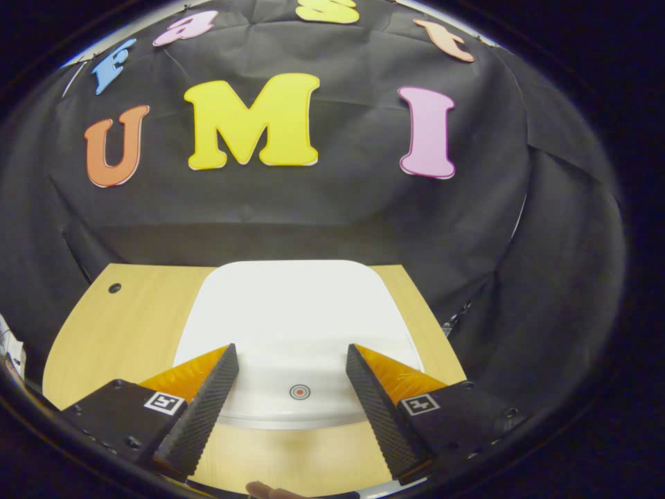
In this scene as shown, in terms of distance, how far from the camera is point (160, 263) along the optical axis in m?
0.609

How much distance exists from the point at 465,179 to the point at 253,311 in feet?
2.264

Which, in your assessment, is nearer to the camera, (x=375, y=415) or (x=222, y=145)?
(x=375, y=415)

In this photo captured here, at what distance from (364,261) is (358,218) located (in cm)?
19.4

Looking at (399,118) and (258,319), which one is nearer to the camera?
(258,319)

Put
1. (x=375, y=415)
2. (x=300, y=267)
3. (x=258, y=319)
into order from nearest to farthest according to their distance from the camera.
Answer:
(x=375, y=415)
(x=258, y=319)
(x=300, y=267)

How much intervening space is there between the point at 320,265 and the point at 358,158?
1.296 feet

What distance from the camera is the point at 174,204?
1.676 ft

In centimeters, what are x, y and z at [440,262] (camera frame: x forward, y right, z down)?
(73.8, 39.6, 4.8)

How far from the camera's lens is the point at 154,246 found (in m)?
0.561

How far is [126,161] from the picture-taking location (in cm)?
38.6

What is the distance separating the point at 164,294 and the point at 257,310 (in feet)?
1.760

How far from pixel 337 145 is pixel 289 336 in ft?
1.667

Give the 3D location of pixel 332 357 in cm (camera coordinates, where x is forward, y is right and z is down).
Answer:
(15.2, 0.3, 9.4)

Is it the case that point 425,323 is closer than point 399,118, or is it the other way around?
point 399,118

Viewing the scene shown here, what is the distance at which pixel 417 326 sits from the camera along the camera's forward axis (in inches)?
21.75

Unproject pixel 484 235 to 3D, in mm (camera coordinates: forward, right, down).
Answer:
(656, 556, -61)

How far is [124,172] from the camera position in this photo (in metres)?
0.400

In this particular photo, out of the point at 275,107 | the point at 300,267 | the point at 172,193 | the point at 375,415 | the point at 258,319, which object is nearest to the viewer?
the point at 375,415

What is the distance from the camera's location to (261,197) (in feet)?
1.845

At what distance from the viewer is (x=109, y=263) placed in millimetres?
548

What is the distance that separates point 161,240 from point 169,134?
0.391m

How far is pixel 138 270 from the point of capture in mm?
561
